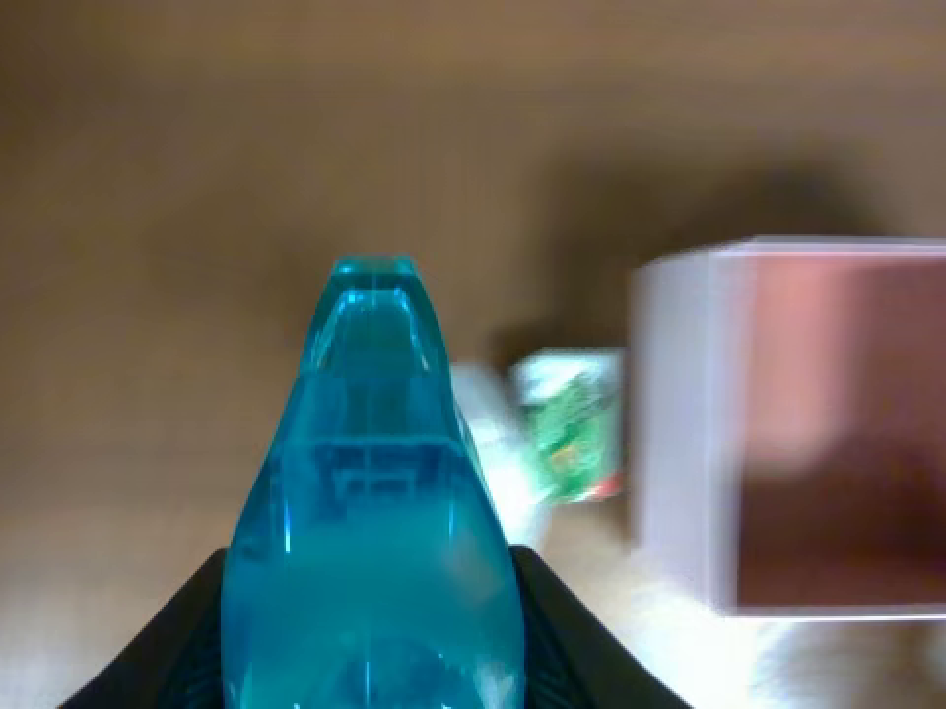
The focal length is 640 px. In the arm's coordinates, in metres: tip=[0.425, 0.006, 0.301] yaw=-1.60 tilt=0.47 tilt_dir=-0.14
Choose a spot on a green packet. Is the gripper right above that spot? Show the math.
Green packet: pixel (568, 381)
Going straight down, the gripper lands at: (351, 413)
Error right in the picture ~ 0.128 m
Error up in the picture ~ 0.023 m
Picture right, in the arm's axes = (cos(yaw), sin(yaw)) = (cos(-1.60), sin(-1.60)) = (-0.029, -1.000)
Picture up, in the arm's axes = (-sin(yaw), cos(yaw)) = (1.000, -0.029)
Move = error right * picture right + error up * picture up = 0.128 * (-0.029, -1.000) + 0.023 * (1.000, -0.029) = (0.019, -0.129) m
Target = tip + move = (0.425, 0.006) + (0.019, -0.129) = (0.444, -0.123) m
Length of the move = sqrt(0.019**2 + (-0.129)**2) = 0.130 m
Lined up (within 0.02 m)? 0.130 >= 0.02, so no
